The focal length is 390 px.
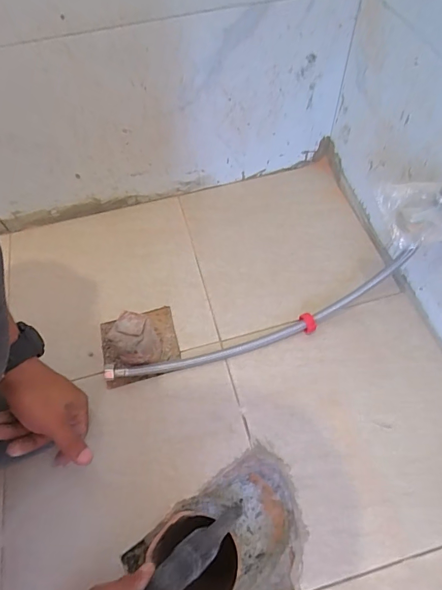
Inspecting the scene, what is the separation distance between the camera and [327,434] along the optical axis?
47.6 centimetres

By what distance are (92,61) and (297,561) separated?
633mm

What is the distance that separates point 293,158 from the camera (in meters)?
0.694

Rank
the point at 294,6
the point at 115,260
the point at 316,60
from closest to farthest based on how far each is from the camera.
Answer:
the point at 294,6 < the point at 316,60 < the point at 115,260

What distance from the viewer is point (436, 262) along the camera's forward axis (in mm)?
491

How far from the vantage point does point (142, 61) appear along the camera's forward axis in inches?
19.89

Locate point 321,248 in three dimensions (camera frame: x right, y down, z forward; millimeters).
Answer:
(163, -75, 625)

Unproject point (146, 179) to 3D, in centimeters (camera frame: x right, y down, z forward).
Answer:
(-12.6, -19.6, 65.7)

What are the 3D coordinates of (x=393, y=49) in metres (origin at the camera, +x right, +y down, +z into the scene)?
(0.200, -0.284, 0.448)

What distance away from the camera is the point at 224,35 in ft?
1.633

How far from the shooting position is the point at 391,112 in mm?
505

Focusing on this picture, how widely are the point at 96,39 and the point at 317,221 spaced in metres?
0.407

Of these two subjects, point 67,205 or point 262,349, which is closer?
point 262,349

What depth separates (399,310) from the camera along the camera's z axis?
0.558m

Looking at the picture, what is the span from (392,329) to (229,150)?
0.383 m

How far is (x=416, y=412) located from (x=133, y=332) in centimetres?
36.7

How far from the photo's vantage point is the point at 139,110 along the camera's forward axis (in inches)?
22.07

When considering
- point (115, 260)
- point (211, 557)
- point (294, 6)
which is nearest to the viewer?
point (211, 557)

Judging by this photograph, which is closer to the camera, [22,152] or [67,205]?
[22,152]

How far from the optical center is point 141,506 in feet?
1.464

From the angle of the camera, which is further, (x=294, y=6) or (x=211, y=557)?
(x=294, y=6)

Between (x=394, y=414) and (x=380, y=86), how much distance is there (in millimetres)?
424

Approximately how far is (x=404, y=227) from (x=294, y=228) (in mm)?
258
